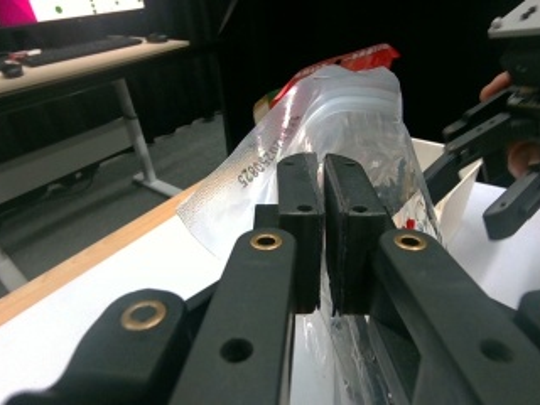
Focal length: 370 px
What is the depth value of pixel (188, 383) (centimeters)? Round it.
5 centimeters
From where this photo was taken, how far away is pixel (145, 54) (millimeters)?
1293 millimeters
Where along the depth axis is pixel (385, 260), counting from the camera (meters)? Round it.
0.07 meters
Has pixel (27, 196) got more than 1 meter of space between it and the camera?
Yes
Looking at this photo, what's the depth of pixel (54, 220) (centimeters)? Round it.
187 centimeters
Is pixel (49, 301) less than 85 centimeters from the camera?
Yes
